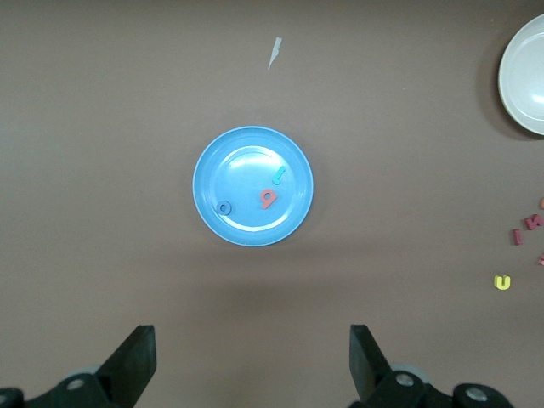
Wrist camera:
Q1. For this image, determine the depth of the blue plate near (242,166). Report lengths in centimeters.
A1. It's roughly 55.4 centimeters from the lens.

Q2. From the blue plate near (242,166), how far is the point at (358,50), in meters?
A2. My estimate is 0.271 meters.

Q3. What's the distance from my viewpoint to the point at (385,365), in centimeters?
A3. 11.6 centimeters.

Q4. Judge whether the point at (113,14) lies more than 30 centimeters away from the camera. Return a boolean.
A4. True

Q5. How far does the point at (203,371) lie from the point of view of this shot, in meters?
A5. The camera is 0.593 meters from the point at (203,371).

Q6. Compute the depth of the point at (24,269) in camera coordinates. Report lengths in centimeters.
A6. Depth: 57.4 centimeters.

